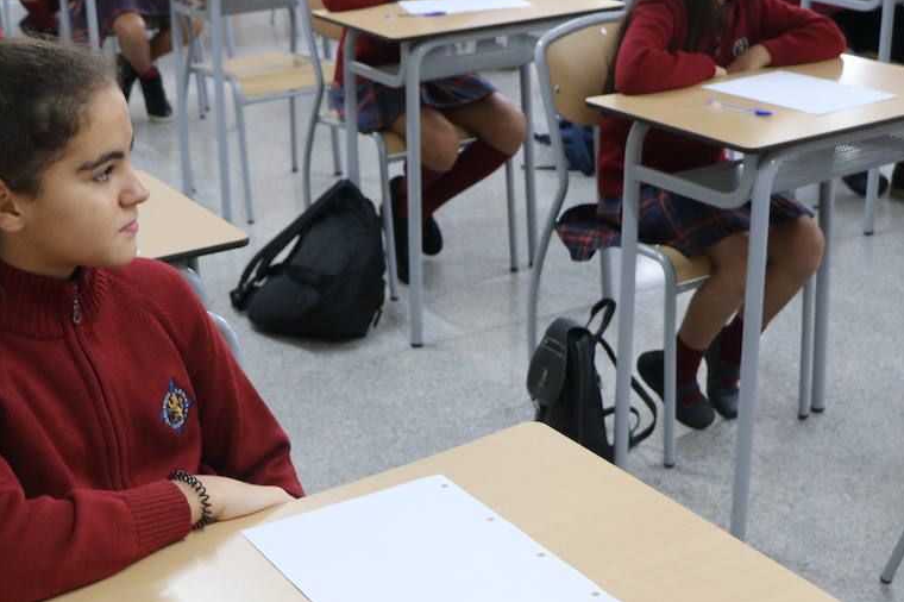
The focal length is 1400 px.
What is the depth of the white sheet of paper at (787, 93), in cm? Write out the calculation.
Opposite edges: (705, 86), (892, 95)
True span ≈ 34.6 cm
Span in the image = sqrt((892 - 705)^2 + (95 - 86)^2) = 187 px
Depth = focal length * true span / span in the image = 1400 * 34.6 / 187 = 259.0 cm
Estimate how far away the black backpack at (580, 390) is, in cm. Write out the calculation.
Opposite edges: (555, 318), (614, 460)
True span ≈ 25.6 cm
Span in the image = sqrt((614 - 555)^2 + (460 - 318)^2) = 154 px
Depth = focal length * true span / span in the image = 1400 * 25.6 / 154 = 232.7 cm
